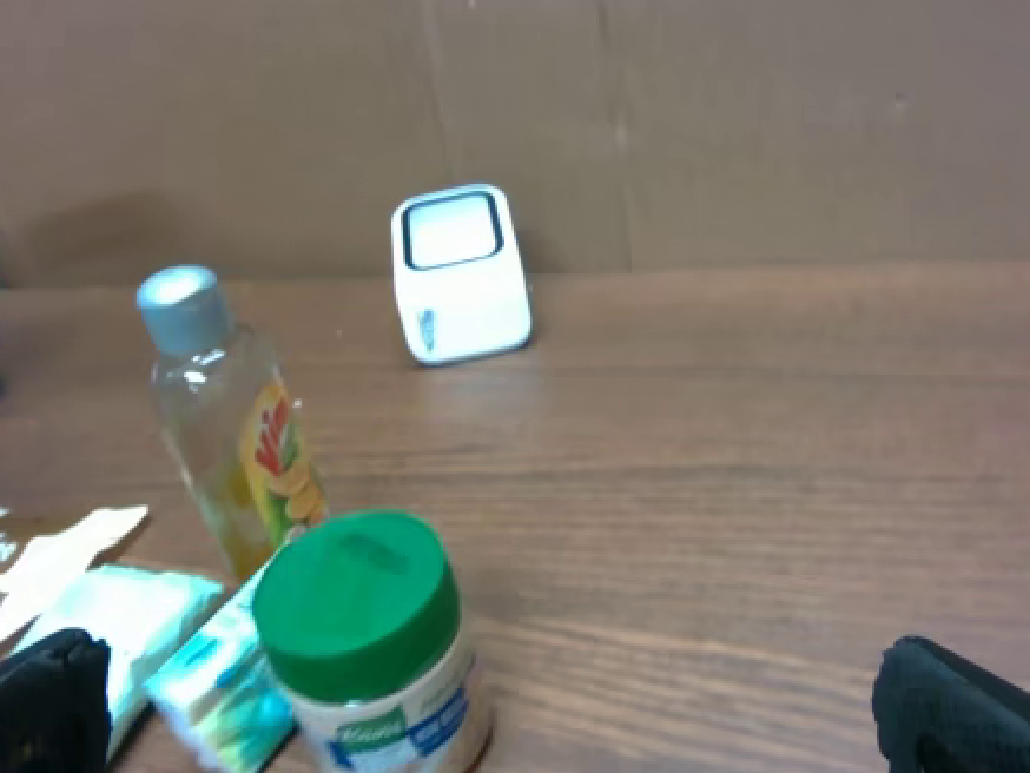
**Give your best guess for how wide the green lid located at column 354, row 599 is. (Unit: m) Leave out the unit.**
0.061

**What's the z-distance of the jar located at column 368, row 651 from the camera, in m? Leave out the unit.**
0.226

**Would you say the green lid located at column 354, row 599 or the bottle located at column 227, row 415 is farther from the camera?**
bottle

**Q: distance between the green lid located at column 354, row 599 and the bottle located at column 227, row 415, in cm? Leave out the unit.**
10.3

